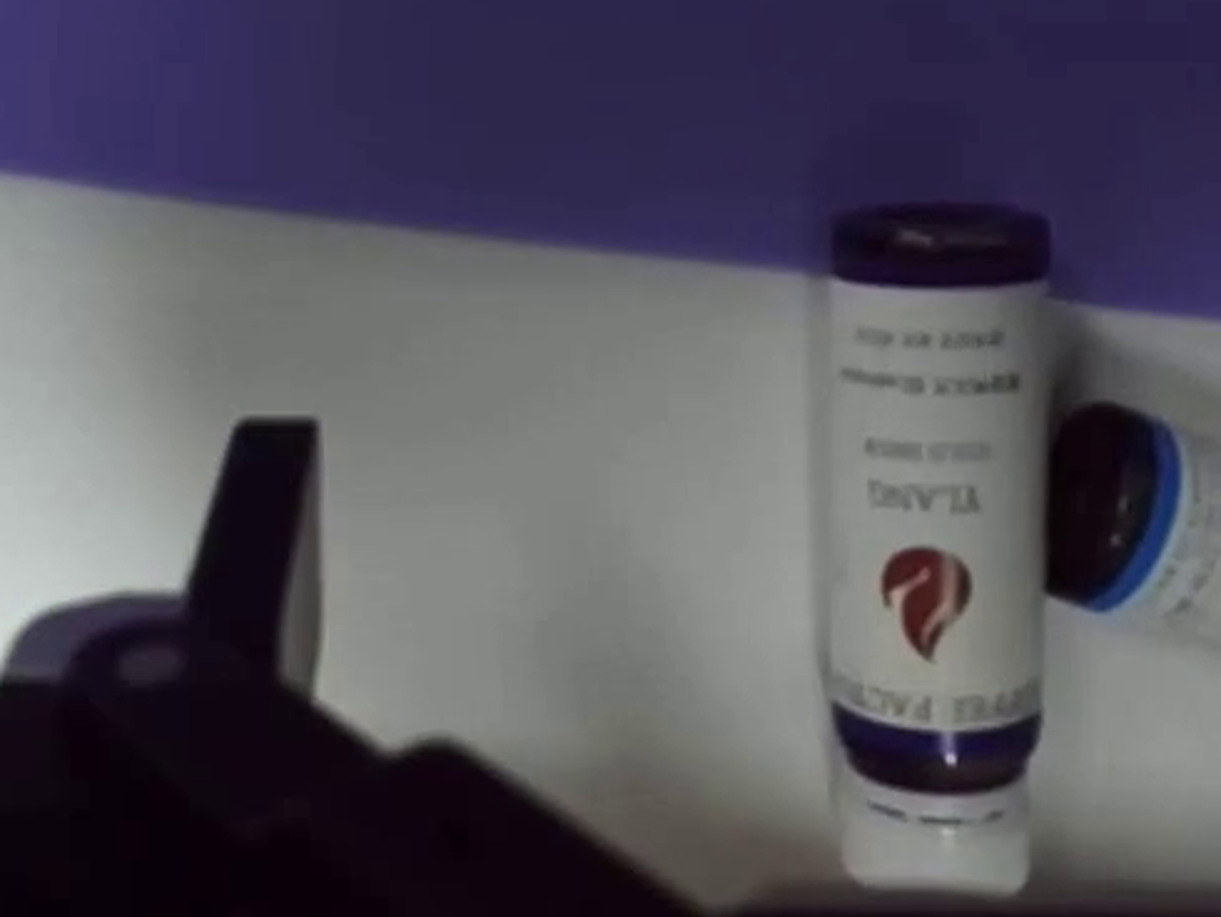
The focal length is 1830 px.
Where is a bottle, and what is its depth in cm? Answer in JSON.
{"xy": [938, 352], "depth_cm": 19.6}
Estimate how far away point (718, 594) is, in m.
0.222
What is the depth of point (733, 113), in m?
0.214
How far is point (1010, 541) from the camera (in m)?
0.201
